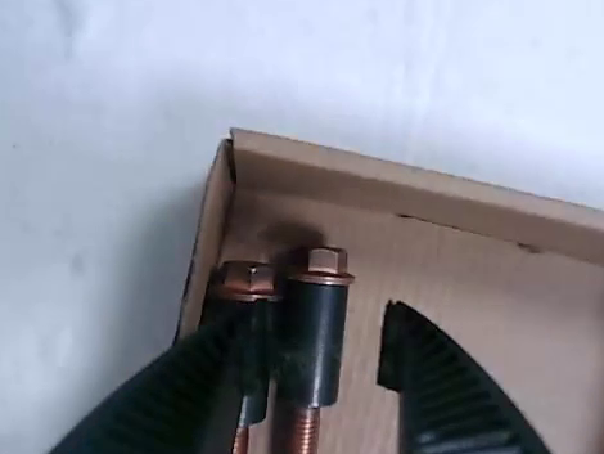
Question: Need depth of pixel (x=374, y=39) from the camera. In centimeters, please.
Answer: 17.1

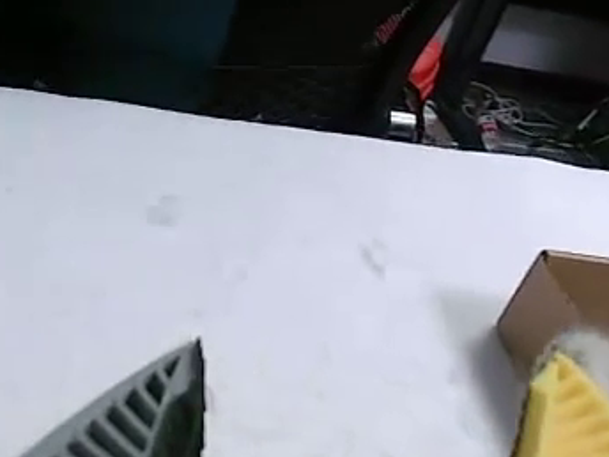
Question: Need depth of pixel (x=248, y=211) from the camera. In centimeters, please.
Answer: 41.8

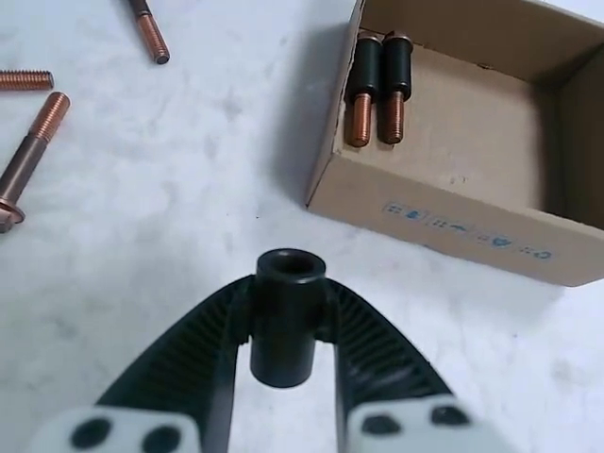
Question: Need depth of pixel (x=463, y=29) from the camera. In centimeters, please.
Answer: 26.2

